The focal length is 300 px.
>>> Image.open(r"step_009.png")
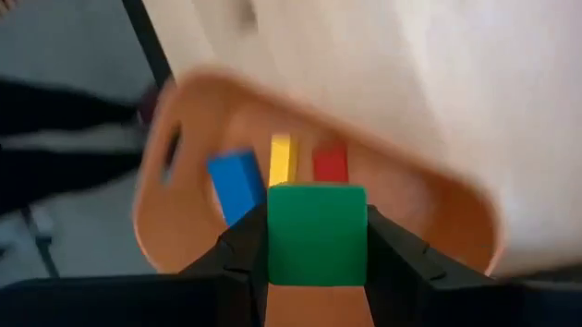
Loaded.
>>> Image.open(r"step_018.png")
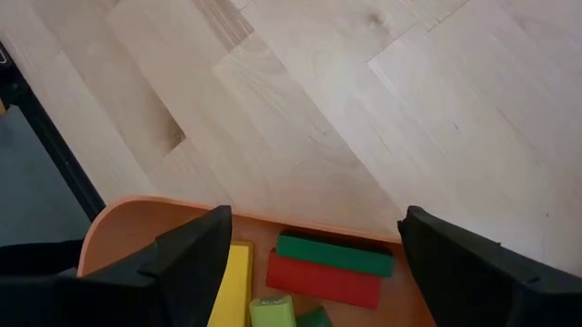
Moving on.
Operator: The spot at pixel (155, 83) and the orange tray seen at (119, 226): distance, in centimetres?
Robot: 12.8 cm.
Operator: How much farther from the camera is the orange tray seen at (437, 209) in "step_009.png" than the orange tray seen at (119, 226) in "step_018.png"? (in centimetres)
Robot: 4.9 cm.
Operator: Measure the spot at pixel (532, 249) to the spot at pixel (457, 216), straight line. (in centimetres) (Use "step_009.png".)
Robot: 7.7 cm.
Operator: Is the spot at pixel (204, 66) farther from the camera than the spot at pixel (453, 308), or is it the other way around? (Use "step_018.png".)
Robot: The spot at pixel (204, 66).
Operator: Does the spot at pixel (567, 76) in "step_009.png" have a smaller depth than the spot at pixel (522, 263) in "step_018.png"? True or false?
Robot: False.
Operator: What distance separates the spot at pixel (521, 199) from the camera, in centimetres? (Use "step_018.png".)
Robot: 19.8 cm.
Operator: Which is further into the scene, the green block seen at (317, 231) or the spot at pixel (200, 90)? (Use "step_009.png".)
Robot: The spot at pixel (200, 90).
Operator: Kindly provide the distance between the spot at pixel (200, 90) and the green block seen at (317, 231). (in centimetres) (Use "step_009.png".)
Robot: 14.5 cm.
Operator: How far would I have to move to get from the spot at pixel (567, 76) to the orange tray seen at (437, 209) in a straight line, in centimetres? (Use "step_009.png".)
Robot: 11.8 cm.
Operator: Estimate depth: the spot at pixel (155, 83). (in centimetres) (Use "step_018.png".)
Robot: 24.6 cm.
